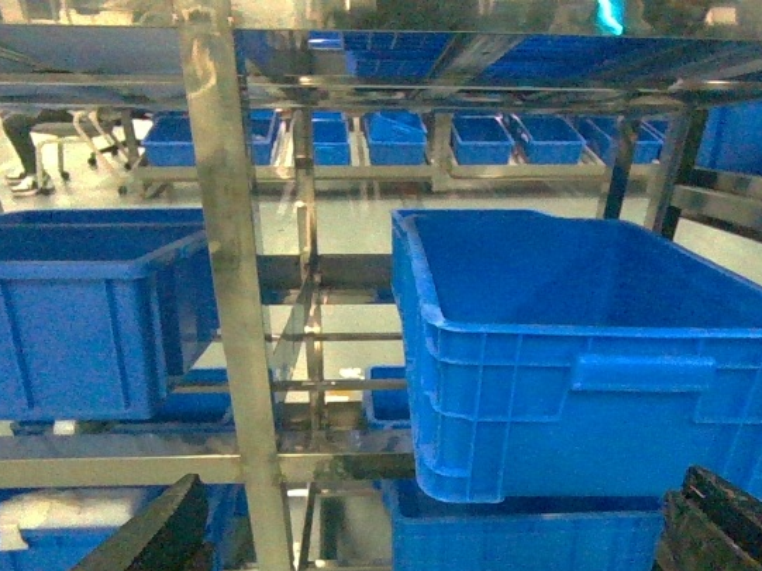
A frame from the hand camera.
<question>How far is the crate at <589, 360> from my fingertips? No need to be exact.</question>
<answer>13 inches.</answer>
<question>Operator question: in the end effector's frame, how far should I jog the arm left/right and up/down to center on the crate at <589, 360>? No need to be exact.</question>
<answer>Right 5 inches; down 6 inches.</answer>
